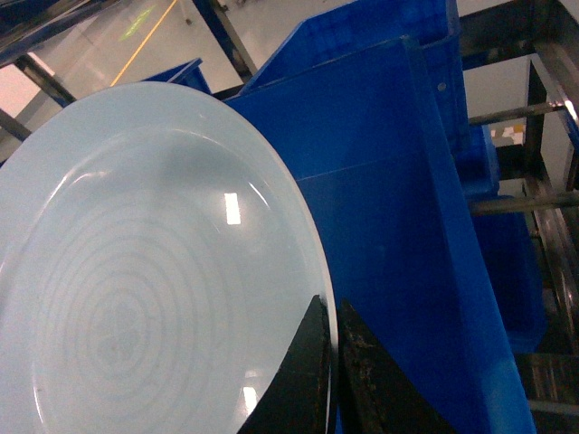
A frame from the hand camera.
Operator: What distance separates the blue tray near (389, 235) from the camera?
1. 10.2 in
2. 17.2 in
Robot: 2
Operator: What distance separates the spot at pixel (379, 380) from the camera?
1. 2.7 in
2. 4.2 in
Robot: 1
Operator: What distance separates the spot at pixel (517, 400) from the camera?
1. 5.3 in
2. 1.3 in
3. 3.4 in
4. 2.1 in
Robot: 1
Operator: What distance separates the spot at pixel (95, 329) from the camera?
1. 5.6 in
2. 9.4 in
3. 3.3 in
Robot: 1
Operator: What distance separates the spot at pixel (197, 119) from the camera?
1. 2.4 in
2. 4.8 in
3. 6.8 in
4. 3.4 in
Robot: 2
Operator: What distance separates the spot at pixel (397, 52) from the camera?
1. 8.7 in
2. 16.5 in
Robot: 2
